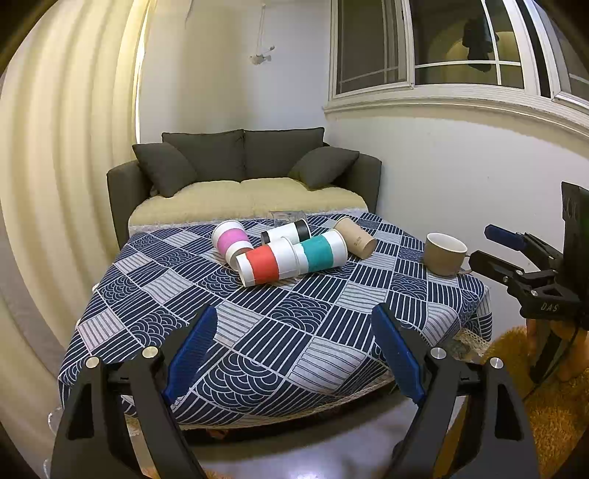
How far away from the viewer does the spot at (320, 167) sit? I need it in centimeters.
It's about 114.8 centimeters away.
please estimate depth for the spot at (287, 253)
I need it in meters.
Close to 0.366 meters.
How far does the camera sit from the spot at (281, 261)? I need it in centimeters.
I'd estimate 36.2 centimeters.
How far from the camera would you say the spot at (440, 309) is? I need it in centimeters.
Roughly 32.1 centimeters.
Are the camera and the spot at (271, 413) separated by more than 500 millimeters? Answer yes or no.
No.
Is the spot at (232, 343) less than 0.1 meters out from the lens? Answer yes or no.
No.
